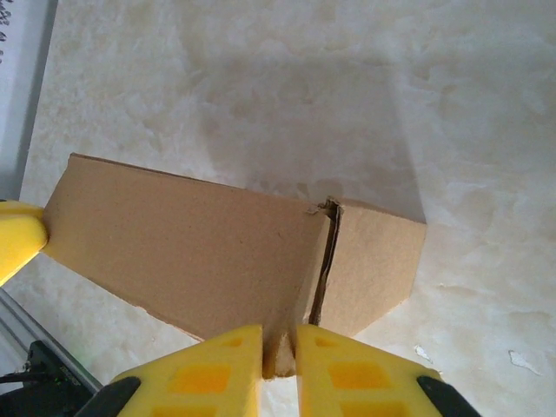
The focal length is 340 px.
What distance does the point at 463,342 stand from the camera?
207mm

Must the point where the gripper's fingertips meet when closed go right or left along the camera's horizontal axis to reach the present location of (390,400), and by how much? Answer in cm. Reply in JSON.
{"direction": "right", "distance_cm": 1.9}

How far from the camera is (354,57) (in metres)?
0.26

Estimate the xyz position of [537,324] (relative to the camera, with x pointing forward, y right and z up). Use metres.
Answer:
(0.189, 0.145, -0.063)

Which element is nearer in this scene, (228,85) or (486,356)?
(486,356)

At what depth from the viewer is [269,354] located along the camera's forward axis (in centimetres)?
9.6

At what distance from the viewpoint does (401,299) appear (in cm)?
20.8

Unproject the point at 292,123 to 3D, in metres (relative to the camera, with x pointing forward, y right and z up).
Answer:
(0.282, 0.012, 0.073)

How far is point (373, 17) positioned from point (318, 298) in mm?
233

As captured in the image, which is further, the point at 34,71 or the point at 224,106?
the point at 34,71

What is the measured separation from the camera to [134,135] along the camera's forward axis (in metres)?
0.40

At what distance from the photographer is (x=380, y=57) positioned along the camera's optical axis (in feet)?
0.81

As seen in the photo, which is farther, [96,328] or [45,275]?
[45,275]

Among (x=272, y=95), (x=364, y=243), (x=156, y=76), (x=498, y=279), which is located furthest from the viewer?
(x=156, y=76)

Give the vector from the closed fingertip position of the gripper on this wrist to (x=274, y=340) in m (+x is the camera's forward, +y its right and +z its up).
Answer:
(0.003, -0.002, -0.001)

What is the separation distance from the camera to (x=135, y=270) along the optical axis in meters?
0.13

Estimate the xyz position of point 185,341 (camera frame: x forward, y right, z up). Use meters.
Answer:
(0.329, -0.090, -0.125)

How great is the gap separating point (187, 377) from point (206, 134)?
29.1cm

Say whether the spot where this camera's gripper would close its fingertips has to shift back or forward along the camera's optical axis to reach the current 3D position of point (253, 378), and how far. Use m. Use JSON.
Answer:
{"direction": "back", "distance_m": 0.026}

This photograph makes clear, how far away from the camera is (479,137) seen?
210 millimetres

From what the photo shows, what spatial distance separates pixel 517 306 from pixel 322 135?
0.17 m

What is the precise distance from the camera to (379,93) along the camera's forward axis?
0.24m

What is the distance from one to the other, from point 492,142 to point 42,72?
2.155ft

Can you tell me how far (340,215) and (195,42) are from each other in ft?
1.06

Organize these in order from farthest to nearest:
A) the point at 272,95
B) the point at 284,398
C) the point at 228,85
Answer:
the point at 228,85, the point at 272,95, the point at 284,398

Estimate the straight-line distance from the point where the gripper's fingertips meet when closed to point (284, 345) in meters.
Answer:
0.004

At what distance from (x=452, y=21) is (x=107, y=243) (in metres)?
0.25
